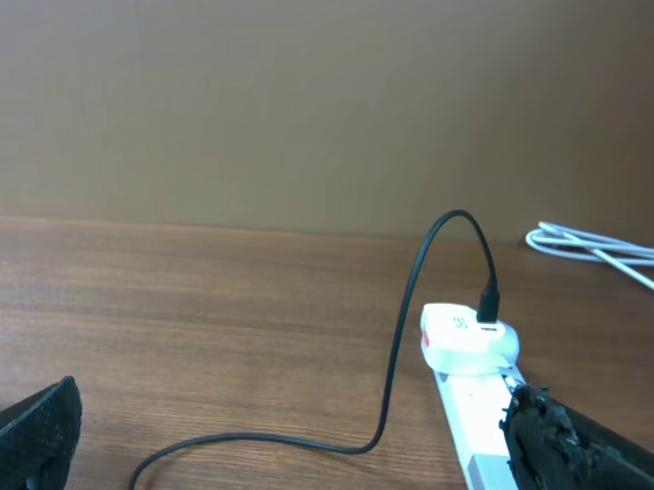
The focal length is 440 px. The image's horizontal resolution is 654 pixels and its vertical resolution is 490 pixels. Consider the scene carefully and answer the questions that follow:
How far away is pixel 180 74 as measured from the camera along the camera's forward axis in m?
0.55

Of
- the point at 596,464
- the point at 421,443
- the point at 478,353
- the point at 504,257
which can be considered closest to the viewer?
the point at 596,464

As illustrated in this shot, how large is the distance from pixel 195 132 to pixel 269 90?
11.4cm

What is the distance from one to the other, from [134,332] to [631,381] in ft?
1.47

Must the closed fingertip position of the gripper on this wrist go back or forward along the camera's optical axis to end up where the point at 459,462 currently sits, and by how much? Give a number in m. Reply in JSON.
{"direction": "forward", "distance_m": 0.215}

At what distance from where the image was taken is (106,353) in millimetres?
374

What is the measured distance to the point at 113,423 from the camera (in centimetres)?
30.8

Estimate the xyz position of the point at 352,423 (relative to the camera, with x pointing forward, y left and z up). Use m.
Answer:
(0.331, -0.018, -0.133)

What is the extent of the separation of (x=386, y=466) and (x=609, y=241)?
51.9 cm

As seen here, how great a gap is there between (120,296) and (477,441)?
363mm

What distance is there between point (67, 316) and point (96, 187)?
0.851 ft

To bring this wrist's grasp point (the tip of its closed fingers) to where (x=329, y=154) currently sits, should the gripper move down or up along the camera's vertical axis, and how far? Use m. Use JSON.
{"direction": "up", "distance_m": 0.157}

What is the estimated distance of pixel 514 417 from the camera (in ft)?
0.32

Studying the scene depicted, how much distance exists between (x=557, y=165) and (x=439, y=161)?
0.522ft

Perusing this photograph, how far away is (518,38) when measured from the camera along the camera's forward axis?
1.785 ft

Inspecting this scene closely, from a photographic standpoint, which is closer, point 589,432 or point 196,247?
point 589,432

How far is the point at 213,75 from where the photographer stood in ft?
1.81

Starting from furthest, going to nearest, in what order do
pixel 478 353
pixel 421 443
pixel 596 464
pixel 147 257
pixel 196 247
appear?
1. pixel 196 247
2. pixel 147 257
3. pixel 478 353
4. pixel 421 443
5. pixel 596 464

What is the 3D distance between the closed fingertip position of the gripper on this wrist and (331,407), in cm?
26.6

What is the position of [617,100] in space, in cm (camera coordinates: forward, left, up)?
(58.0, -36.4, 18.3)

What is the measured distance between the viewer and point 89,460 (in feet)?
0.92

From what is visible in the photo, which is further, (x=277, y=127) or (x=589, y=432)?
(x=277, y=127)

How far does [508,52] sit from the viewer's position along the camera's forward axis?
551 millimetres

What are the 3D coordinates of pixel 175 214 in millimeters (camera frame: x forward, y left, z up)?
(632, 223, 45)

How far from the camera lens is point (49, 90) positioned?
0.55 metres

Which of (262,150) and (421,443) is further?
(262,150)

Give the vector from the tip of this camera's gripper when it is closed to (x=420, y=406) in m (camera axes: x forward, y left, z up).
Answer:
(0.259, -0.080, -0.092)
